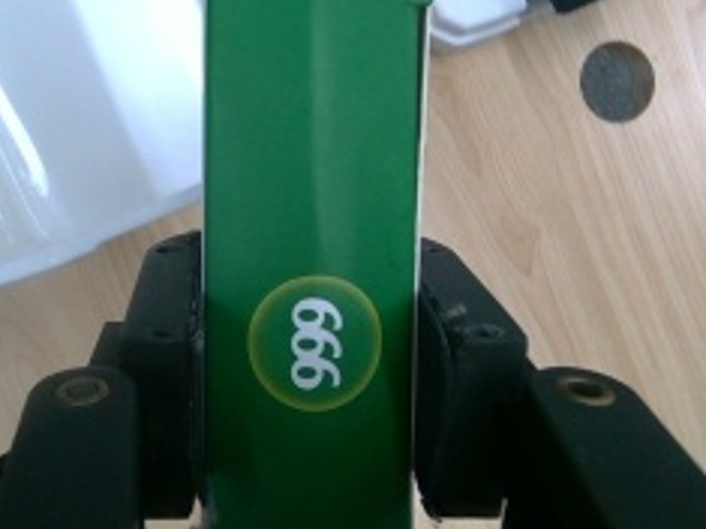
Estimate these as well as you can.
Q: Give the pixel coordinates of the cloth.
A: I can't spot any cloth.
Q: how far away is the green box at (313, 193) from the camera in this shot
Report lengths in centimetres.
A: 8.3 centimetres
